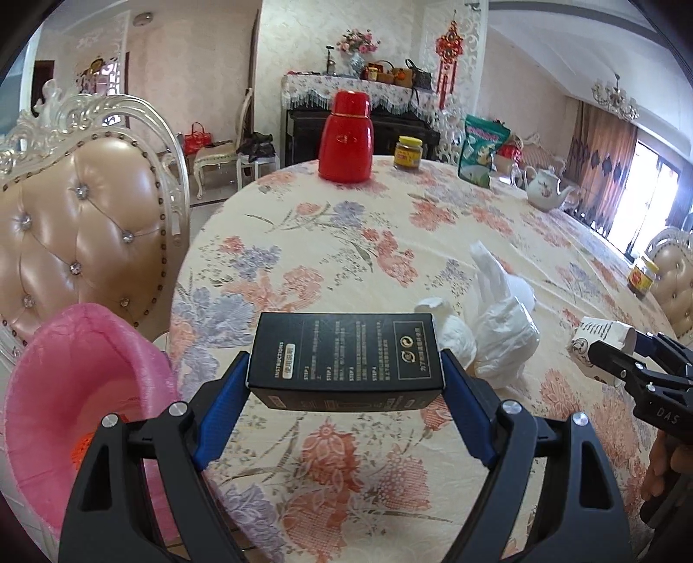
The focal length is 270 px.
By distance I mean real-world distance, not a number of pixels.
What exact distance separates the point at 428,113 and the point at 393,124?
53.1 centimetres

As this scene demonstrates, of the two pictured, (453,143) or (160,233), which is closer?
(160,233)

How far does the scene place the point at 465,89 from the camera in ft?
6.041

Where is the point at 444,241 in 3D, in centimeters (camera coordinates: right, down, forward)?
(17.4, -7.7, 44.5)

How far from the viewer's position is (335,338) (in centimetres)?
11.5

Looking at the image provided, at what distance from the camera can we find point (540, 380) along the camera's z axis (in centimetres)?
22.8

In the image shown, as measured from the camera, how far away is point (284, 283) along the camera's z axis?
319mm

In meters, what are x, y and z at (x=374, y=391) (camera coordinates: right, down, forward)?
(0.011, 0.042, 0.100)

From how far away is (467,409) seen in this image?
0.260 ft

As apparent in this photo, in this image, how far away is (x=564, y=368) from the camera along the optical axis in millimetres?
240

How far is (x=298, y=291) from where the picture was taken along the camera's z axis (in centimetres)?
30.9

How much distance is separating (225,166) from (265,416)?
3.178 metres

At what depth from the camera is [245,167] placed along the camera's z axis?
2192 mm

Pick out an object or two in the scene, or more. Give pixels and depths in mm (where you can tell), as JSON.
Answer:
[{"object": "yellow-lidded jar", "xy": [408, 153], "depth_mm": 763}, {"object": "teapot", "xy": [547, 189], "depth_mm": 696}, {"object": "green snack bag", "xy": [479, 156], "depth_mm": 752}, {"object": "black cardboard box", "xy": [347, 355], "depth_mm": 109}, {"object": "red thermos", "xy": [345, 139], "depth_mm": 564}, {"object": "pink trash bag", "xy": [65, 390]}]

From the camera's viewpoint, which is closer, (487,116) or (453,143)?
(453,143)

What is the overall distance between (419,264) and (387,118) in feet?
8.071

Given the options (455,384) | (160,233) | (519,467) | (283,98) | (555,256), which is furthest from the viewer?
(283,98)
